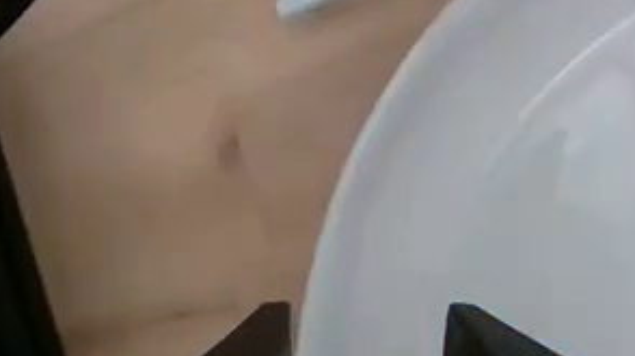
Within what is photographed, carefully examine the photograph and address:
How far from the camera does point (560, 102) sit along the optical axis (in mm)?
156

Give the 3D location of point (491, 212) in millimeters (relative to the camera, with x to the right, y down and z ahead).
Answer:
(39, 8, 159)

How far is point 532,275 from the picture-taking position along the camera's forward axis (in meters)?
0.159

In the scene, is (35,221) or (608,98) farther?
(35,221)

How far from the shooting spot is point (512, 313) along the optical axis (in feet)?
0.522

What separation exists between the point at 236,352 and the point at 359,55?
0.096m

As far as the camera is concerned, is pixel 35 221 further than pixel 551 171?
Yes

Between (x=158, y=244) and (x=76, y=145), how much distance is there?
0.034 metres

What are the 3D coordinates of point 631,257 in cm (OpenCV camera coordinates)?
(6.8, 1.8, 15.5)

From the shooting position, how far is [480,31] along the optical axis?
0.469 ft

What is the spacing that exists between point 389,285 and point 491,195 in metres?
0.031

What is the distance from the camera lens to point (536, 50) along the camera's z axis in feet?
0.496

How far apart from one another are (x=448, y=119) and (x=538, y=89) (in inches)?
0.90

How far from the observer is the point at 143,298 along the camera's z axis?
177 mm

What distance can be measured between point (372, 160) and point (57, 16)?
93mm

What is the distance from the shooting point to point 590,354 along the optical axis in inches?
6.17

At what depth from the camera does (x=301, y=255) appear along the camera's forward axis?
16.9cm

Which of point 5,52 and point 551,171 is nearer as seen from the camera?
point 551,171

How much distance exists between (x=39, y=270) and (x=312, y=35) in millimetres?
94

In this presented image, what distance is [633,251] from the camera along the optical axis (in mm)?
154

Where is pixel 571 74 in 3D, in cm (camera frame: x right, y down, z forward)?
(5.5, -2.2, 15.5)
